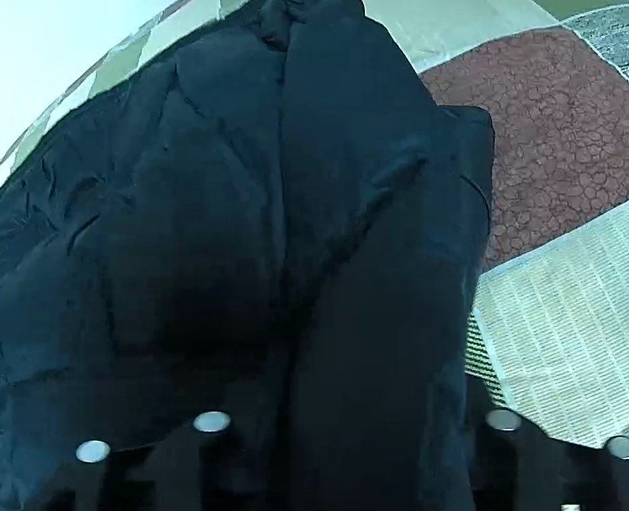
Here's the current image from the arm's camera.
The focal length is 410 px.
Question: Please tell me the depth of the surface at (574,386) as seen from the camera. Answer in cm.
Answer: The camera is 8.6 cm from the surface at (574,386).

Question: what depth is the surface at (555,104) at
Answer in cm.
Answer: Depth: 12.6 cm.

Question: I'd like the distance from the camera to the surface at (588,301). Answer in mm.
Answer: I'd say 94 mm.

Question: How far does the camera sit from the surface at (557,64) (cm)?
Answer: Estimated at 13.3 cm.

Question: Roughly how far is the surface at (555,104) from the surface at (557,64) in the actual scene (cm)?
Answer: Best guess: 2.6 cm.

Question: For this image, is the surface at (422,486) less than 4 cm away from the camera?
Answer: No

